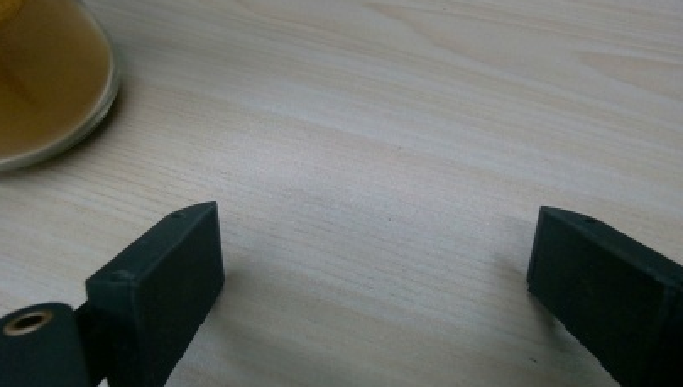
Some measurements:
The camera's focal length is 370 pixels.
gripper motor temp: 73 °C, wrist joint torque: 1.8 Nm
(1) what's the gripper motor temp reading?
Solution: The gripper motor temp is 73 °C.
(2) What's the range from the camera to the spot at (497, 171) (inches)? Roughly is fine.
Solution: 4
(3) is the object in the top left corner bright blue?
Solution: no, it's amber-brown
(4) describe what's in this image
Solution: Two dark gripper fingers are open over a pale wood-look surface, with part of a round, amber-brown object at the top left.
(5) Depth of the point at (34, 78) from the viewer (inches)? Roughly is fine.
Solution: 3
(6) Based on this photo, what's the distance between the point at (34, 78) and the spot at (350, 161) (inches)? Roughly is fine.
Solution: 3
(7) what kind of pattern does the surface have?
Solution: wood grain
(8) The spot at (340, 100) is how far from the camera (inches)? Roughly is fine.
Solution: 4
